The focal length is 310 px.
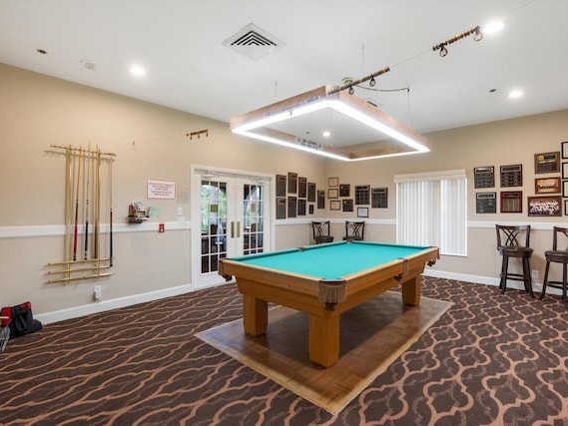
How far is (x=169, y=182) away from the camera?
4.64 meters

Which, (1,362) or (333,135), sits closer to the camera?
(1,362)

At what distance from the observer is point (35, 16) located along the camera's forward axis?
8.47 feet

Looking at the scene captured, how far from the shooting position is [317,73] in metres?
3.49

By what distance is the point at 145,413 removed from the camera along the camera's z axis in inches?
81.0

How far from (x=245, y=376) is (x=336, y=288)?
3.46 ft

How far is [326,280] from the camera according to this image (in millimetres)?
2261

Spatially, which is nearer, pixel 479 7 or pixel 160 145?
pixel 479 7

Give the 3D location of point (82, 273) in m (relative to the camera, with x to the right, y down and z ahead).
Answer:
(-2.48, 0.75, 3.85)

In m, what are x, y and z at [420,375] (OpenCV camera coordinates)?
(1.09, 1.30, 2.47)

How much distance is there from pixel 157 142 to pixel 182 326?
103 inches

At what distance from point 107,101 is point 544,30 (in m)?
4.76

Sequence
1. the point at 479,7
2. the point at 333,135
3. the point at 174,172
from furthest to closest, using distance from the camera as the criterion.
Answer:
1. the point at 333,135
2. the point at 174,172
3. the point at 479,7

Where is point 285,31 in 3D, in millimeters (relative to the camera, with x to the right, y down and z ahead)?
(18, -1603, 2740)

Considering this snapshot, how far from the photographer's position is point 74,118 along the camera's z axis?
12.4 feet

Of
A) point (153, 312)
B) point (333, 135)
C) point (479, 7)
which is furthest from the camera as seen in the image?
point (333, 135)

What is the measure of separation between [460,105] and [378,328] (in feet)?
11.2

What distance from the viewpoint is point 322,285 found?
2255 mm

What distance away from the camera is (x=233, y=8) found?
97.0 inches

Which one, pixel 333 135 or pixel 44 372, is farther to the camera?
pixel 333 135

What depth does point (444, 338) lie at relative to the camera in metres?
3.12

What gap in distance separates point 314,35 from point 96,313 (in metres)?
4.03

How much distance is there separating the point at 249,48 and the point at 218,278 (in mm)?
3681
